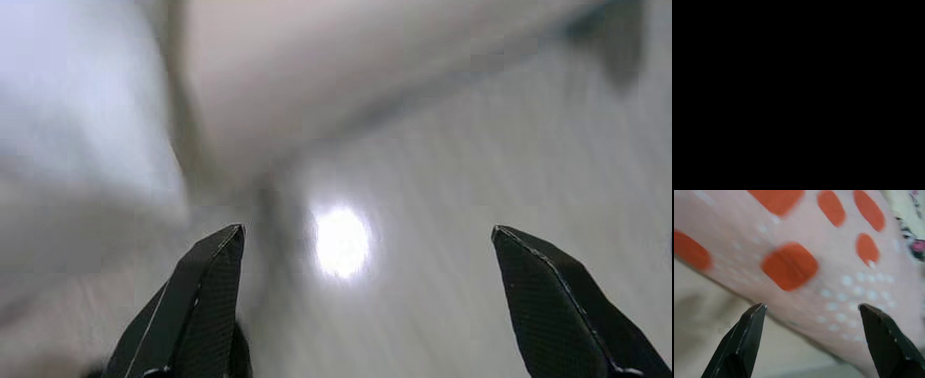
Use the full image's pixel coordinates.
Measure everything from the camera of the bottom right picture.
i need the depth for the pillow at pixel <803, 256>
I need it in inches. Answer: 6.5in.
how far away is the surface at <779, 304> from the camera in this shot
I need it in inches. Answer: 8.0in.
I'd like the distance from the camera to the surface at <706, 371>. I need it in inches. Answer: 2.4in.
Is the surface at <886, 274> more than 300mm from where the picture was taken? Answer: No.
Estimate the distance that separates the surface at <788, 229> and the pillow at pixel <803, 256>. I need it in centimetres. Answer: 3.1cm.
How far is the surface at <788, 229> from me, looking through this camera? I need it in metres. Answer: 0.155m.
